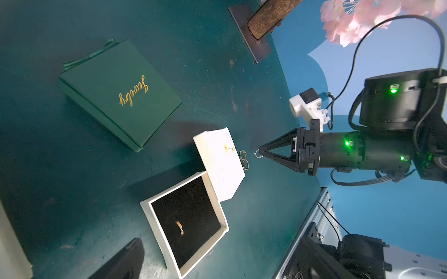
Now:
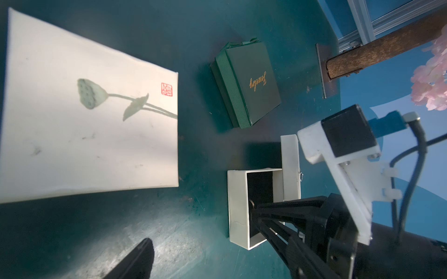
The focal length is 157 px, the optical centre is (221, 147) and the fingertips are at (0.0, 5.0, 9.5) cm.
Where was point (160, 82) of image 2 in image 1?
out of view
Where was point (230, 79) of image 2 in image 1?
[89, 107]
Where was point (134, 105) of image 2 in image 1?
out of view
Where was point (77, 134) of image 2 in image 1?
out of view
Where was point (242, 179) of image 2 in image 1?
[151, 210]
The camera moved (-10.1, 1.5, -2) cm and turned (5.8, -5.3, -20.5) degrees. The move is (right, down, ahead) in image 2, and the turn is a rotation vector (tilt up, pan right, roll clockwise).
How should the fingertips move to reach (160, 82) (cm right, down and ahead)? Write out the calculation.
In image 1: out of view, so can't triangulate
Depth ≈ 12.6 cm
Right of the camera ≈ -4.9 cm
Down from the camera ≈ -4.9 cm
Offset = (right, down, depth) - fingertips = (-4.9, -4.9, 12.6) - (0.0, 5.0, 9.5) = (-4.9, -9.9, 3.1) cm
Would closing now pinch that exact spot? no
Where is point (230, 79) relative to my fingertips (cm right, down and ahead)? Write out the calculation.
In image 1: (89, 107)
Lens distortion: small
With the camera's turn undone = (89, 107) rotated by (-5.8, 5.3, 20.5) degrees = (132, 88)
Parallax in x = 132 - 230 = -98 px
Pixels from centre = 132 - 221 = -89 px
Depth = (focal length · move right - pixels from centre · move ahead) / parallax = (157 · (-10.1) - (-89) · (-2)) / (-98) = (-1585.7 - 178) / (-98) = -1763.7 / (-98) = 18.0 cm
Right of the camera ≈ 1.1 cm
Down from the camera ≈ -7.4 cm
Offset = (right, down, depth) - fingertips = (1.1, -7.4, 18.0) - (0.0, 5.0, 9.5) = (1.1, -12.4, 8.5) cm
Would closing now pinch that exact spot? no
